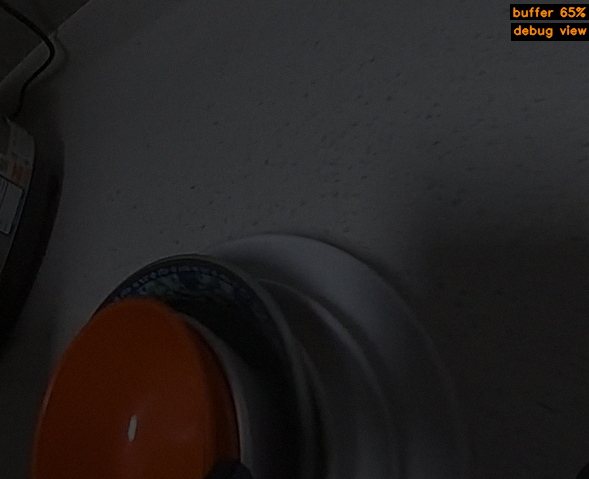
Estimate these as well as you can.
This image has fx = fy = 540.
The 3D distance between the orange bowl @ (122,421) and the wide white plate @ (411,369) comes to 12.2 cm.
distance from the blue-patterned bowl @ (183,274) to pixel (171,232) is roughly 13.0 cm
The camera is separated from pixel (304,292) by 24.0 cm.
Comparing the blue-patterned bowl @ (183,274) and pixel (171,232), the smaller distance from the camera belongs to the blue-patterned bowl @ (183,274).
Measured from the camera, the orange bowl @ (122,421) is 20.6 cm away.
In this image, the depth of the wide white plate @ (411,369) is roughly 20.5 cm.
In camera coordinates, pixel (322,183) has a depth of 27.9 cm.
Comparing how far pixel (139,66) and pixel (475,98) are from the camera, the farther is pixel (139,66).
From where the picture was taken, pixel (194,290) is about 20.8 cm away.
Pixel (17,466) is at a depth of 35.6 cm.
